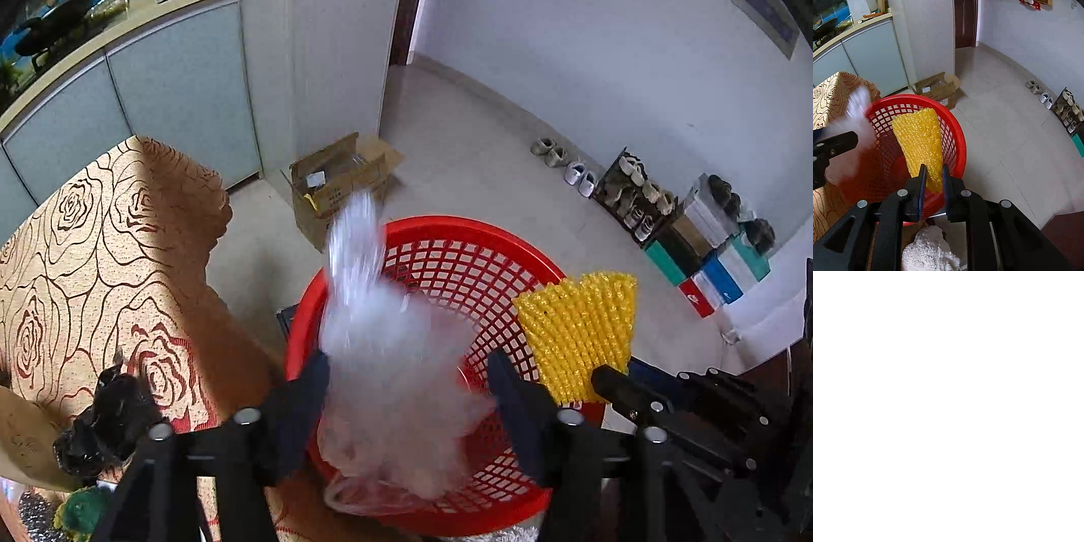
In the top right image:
Input: Tell me the distance from the viewpoint to the yellow bubble-wrap sheet located at (920, 141). Give it in inches.
Output: 4.7
Input: which is deeper the spot at pixel (987, 149) or the spot at pixel (953, 160)
Output: spot at pixel (987, 149)
Input: Camera-to-spot at pixel (885, 41) range? Give it in inches.
Output: 26.7
